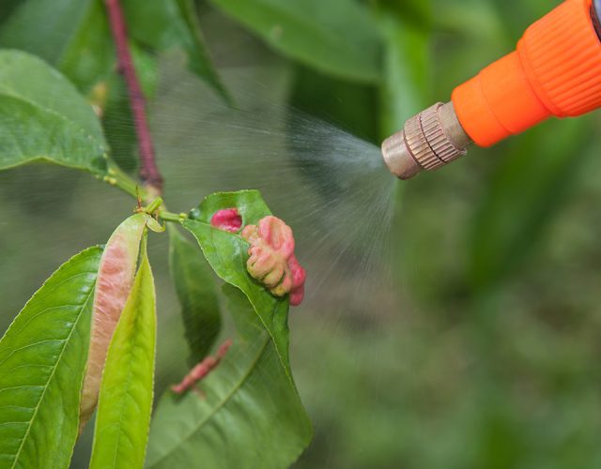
I want to know how far the spray nozzle @ x=425, y=142 is from the camera. Measure in m. No need to be exact. Leave out the unit.
0.38
Length of the straight line joining the spray nozzle @ x=425, y=142 and the pink curled leaf @ x=110, y=304 in m? No need to be exact. Leave out the unit.
0.11
Is the pink curled leaf @ x=110, y=304 set back farther from the camera than pixel x=84, y=203?
nope
Could you estimate how far pixel x=326, y=56 is from the camera in m? No need to be exact. Leave out the unit.
0.54
